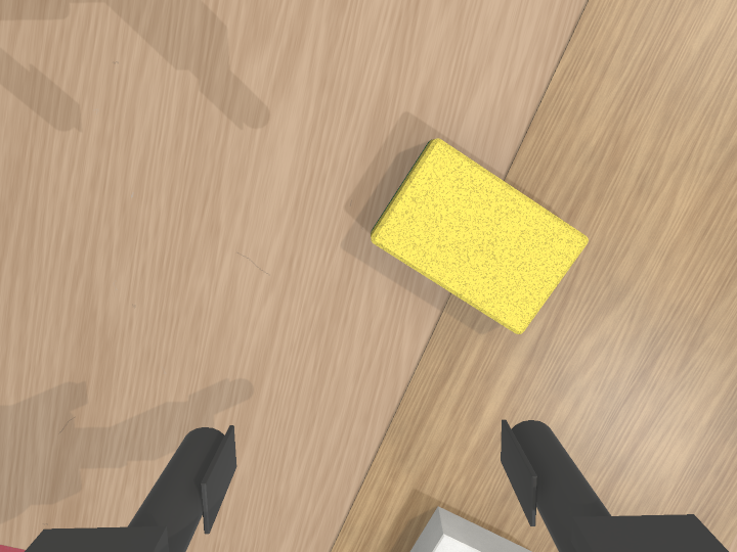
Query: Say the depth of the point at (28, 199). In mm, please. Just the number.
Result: 315
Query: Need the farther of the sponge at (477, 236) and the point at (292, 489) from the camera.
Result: point at (292, 489)
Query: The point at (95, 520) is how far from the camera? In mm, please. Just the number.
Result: 353
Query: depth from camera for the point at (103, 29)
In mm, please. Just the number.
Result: 297
